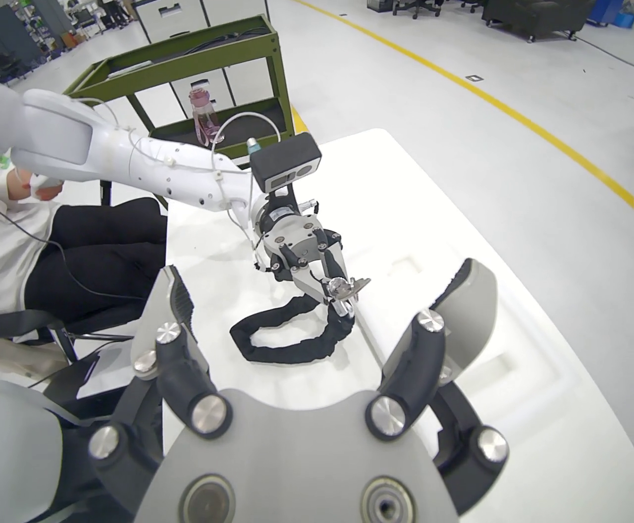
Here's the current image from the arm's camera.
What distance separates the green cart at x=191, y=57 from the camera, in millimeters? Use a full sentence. The camera depth at the green cart at x=191, y=57 is 683 millimeters.
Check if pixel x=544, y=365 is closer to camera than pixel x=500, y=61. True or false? True.
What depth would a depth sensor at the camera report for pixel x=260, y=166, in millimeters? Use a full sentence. The distance from the camera to pixel x=260, y=166 is 241 millimeters.
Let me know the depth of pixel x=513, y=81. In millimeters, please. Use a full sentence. The camera's distance to pixel x=513, y=81 comes out to 1813 millimeters.
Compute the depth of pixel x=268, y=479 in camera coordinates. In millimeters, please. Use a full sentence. Pixel x=268, y=479 lies at roughly 49 millimeters from the camera.
